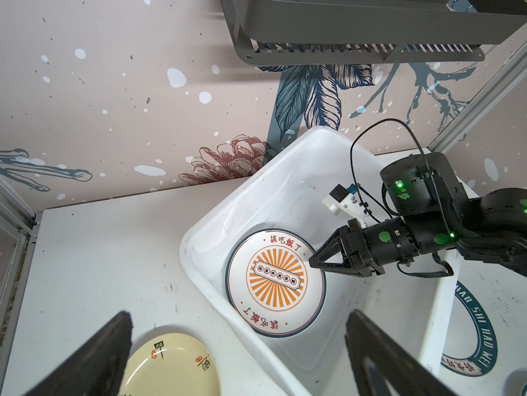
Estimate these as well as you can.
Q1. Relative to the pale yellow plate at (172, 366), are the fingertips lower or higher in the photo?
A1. higher

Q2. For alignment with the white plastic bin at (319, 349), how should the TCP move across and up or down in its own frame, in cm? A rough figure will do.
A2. 14 to the right; 30 down

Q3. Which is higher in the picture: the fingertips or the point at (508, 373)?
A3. the fingertips

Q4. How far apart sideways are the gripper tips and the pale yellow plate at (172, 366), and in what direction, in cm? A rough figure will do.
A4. 10 to the left

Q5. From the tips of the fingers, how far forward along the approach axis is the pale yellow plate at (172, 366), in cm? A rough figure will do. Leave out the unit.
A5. 13

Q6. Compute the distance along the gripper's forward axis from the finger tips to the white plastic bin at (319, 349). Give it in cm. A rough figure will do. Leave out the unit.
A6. 16

